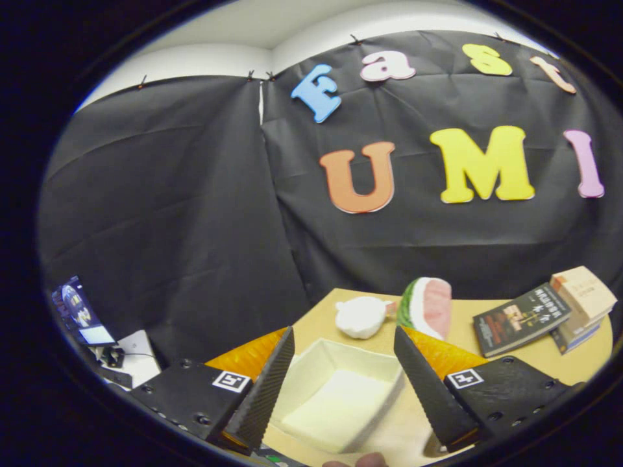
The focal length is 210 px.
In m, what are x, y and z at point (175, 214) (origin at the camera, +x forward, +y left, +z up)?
(0.748, 0.589, 0.093)

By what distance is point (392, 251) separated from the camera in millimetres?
778

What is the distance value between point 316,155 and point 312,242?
471 mm

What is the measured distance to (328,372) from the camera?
0.376m

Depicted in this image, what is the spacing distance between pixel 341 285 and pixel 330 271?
92mm

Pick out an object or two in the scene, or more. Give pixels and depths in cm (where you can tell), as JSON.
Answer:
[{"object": "screen", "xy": [75, 310]}, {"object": "white plush toy", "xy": [361, 316], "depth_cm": 51.4}, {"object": "tan table", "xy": [576, 363]}, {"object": "dark book", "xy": [520, 319]}, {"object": "watermelon-slice toy", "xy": [428, 306], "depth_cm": 42.8}]

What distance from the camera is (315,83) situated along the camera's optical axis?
2.646ft

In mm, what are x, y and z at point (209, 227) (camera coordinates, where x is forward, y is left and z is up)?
(852, 456, 32)

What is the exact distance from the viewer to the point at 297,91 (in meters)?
0.855

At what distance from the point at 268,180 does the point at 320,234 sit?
41.4 cm

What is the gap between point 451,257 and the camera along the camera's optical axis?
2.065 feet

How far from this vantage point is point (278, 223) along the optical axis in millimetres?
1063

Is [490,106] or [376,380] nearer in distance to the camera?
[376,380]

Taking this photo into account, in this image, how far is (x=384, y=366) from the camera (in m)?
0.301

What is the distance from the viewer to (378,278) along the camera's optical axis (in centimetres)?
83.9

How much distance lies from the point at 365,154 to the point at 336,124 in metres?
0.226

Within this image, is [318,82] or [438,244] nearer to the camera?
[438,244]
